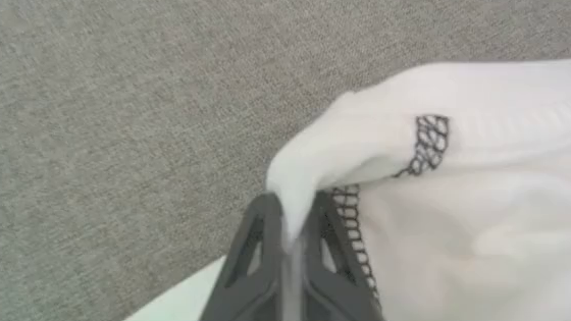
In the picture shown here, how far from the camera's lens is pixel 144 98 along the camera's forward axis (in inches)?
6.34

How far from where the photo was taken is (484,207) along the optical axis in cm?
12.1

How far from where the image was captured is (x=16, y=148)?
151 millimetres

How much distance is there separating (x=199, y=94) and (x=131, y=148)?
0.027 m

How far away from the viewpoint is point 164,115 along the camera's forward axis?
0.520ft

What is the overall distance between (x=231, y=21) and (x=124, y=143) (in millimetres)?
59

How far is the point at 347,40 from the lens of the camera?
0.583ft

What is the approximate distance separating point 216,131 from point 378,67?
6.0cm

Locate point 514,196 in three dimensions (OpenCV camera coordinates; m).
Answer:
(0.056, 0.009, 0.123)

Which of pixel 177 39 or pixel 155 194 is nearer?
pixel 155 194

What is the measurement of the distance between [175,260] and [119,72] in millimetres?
66

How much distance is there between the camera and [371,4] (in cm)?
18.7

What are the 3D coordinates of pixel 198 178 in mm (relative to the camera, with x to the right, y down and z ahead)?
(-26, 5, 149)

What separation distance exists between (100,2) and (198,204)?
88 millimetres

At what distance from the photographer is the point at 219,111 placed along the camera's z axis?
16.0 cm

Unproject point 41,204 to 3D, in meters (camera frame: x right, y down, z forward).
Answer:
(-0.068, 0.012, 0.143)

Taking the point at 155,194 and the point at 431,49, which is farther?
the point at 431,49

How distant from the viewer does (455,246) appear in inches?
4.76

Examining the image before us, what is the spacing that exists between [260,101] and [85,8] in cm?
7.4

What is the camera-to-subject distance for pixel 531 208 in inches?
4.87
